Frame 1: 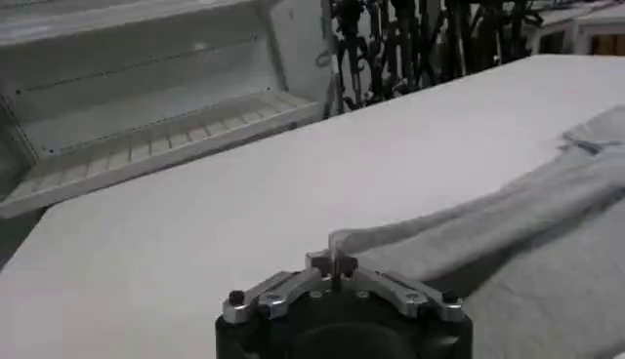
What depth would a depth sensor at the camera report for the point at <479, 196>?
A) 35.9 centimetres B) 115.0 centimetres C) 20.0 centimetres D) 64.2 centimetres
A
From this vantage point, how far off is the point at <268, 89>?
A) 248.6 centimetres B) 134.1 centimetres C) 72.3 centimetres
B
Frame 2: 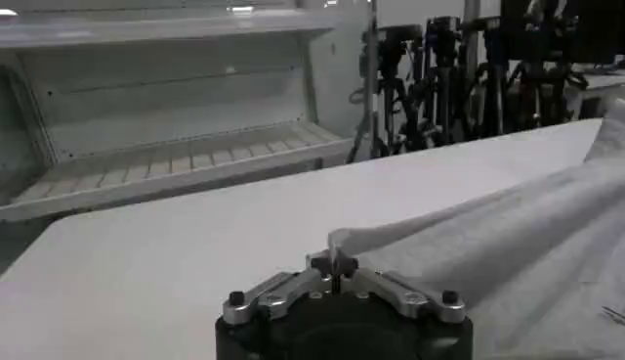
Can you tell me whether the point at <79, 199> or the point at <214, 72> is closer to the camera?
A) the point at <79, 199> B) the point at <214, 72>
A
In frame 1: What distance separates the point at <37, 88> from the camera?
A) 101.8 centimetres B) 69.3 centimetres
A
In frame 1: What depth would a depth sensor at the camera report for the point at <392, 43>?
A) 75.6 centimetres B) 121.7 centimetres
B
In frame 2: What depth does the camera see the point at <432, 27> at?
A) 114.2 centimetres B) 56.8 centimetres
A
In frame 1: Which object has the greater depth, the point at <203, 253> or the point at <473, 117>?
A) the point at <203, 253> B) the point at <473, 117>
B
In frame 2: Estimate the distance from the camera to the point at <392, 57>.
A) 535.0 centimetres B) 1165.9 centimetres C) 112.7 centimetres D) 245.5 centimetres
C
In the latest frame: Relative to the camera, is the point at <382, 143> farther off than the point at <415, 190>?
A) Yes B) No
A
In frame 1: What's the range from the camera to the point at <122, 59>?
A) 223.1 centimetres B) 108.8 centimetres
B
